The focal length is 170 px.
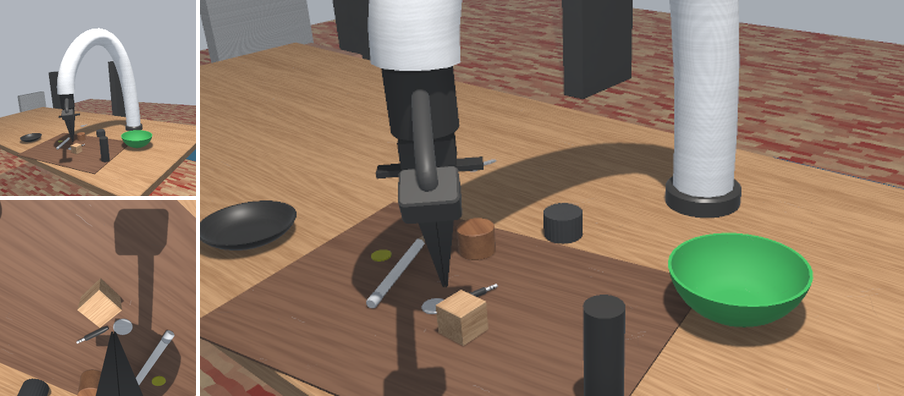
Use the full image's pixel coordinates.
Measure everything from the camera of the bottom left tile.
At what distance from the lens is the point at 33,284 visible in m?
0.19

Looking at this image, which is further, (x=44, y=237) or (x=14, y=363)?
(x=14, y=363)

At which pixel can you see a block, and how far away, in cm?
(100, 303), 16.2 cm

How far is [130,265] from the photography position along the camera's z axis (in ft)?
0.58

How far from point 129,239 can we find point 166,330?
4.94 inches

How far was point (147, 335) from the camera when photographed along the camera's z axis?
21.9 centimetres

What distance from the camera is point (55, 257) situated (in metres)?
0.18

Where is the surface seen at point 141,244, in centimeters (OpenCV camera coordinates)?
(4.4, -5.3, 16.5)

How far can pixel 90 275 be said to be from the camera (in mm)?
183

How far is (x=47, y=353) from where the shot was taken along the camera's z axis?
243 mm

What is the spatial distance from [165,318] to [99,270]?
102mm

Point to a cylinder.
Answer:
(88,385)

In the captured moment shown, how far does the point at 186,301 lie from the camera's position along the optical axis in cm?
19.2

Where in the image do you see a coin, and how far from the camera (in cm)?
(122, 326), 21.1 cm

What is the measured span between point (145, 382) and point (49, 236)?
0.25 meters

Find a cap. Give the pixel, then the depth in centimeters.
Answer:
(33,390), 25.8 centimeters

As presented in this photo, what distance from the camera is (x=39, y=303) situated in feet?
0.67

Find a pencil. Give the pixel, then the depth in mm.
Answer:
[155,355], 222 mm

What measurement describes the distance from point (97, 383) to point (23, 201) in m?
0.23

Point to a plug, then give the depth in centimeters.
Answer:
(94,334), 21.4 centimeters

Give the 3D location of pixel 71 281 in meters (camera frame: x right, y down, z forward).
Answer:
(-0.029, -0.018, 0.188)
